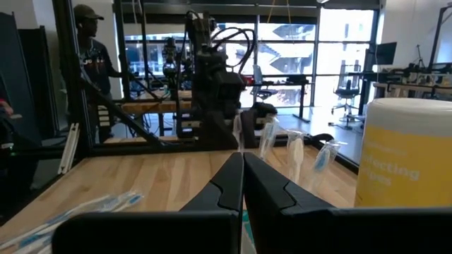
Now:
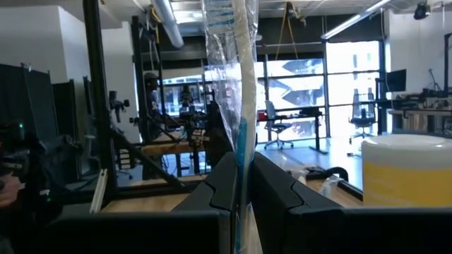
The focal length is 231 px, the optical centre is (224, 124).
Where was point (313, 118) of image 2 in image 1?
[299, 87]
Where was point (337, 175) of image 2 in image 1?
[324, 141]
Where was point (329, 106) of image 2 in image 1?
[316, 75]
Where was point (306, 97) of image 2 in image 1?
[294, 64]
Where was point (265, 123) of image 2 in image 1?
[252, 88]
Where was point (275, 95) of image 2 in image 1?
[263, 61]
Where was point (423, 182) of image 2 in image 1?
[434, 149]
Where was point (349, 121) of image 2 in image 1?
[334, 92]
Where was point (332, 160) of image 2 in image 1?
[313, 129]
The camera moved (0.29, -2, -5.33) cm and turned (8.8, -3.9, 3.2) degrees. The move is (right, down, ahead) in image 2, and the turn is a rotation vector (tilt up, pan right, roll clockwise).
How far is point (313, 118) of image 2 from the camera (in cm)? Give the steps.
Same point in image 1: (299, 87)
Lens distortion: small
Corrected for the turn = (299, 87) rotated by (-8.8, 3.9, -3.2) degrees = (314, 118)
Parallax in x = 314 - 313 = 1 px, too small to triangulate
Estimated depth ≈ 453.7 cm
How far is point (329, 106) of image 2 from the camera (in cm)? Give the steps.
Same point in image 1: (316, 75)
Lens distortion: small
Corrected for the turn = (316, 75) rotated by (-8.8, 3.9, -3.2) degrees = (331, 105)
Parallax in x = 331 - 329 = 2 px, too small to triangulate
Estimated depth ≈ 463.7 cm
